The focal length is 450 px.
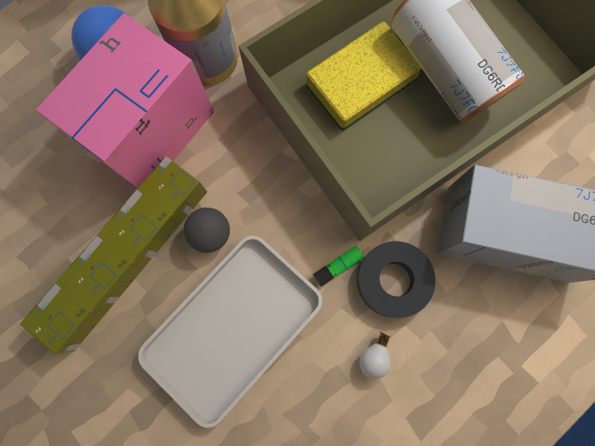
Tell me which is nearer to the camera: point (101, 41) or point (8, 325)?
point (101, 41)

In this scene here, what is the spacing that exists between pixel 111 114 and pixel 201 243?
13.1 centimetres

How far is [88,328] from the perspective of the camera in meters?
0.42

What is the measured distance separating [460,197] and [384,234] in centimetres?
8.0

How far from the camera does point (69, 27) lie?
49.5 centimetres

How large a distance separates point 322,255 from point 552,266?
0.20 metres

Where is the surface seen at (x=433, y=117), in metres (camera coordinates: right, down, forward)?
(0.139, -0.108, 0.465)

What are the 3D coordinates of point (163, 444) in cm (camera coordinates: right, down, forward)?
(-12.1, 20.0, 40.9)

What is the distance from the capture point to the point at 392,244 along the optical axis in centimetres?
42.4

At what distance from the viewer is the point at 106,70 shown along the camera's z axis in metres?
0.37

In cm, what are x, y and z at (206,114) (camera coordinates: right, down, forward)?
(-9.2, -11.1, 46.0)

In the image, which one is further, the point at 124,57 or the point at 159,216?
the point at 159,216

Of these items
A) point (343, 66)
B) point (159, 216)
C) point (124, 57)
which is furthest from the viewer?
point (343, 66)

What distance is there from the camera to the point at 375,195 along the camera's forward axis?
1.476 feet

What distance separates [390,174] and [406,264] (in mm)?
94

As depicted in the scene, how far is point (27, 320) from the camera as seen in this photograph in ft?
1.30

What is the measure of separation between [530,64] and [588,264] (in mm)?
230

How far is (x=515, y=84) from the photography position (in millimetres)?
394

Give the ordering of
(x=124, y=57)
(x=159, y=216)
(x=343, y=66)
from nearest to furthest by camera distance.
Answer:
(x=124, y=57) < (x=159, y=216) < (x=343, y=66)

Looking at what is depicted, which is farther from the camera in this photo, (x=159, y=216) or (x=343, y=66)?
(x=343, y=66)

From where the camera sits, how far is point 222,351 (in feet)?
1.38

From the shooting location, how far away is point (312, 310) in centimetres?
42.8

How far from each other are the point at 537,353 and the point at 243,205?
1.021 ft
